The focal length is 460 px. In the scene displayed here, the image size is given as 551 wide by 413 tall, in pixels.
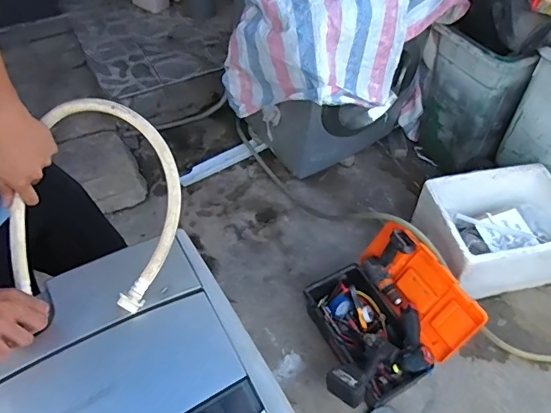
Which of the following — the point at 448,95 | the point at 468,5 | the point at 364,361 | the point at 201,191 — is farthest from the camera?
the point at 201,191

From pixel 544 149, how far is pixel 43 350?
5.771 ft

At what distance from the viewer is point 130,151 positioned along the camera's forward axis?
220.0 cm

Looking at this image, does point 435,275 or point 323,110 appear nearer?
point 435,275

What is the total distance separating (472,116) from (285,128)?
824 mm

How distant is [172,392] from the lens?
0.645 m

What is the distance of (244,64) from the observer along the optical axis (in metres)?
1.653

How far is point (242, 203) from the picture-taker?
2.108m

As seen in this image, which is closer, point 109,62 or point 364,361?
point 364,361

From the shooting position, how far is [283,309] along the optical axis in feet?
5.812

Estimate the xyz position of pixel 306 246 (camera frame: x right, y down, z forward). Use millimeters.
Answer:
(130, 169, 1938)

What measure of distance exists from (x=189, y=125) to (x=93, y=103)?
1744 mm

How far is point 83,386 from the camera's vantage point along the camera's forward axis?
63.7 cm

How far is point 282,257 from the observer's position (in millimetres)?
1902

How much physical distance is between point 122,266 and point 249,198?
1383mm

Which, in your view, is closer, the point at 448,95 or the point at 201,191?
the point at 448,95

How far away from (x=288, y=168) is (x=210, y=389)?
1612 mm

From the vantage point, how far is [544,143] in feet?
5.550

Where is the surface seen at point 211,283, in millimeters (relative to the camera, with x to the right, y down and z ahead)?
(-104, 126, 763)

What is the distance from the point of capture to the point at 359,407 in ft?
4.799

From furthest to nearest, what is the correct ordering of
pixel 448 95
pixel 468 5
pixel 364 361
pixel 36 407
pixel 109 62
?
pixel 109 62 > pixel 448 95 > pixel 468 5 > pixel 364 361 > pixel 36 407

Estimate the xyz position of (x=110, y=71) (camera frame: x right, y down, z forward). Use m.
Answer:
(-0.813, -0.672, 2.330)

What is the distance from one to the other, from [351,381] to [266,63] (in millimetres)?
1073
